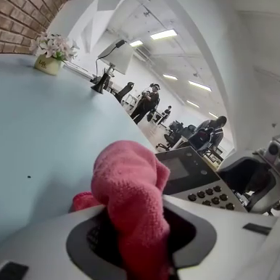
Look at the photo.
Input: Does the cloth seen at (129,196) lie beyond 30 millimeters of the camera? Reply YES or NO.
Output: YES
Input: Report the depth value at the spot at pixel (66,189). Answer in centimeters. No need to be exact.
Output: 10 centimeters or so.
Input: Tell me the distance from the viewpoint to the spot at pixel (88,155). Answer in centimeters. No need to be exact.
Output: About 17 centimeters from the camera.
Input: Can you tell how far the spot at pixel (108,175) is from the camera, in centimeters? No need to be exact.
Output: 8 centimeters or so.
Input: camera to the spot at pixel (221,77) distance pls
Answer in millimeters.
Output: 1611 millimeters from the camera.
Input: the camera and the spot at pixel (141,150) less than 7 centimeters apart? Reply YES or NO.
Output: NO
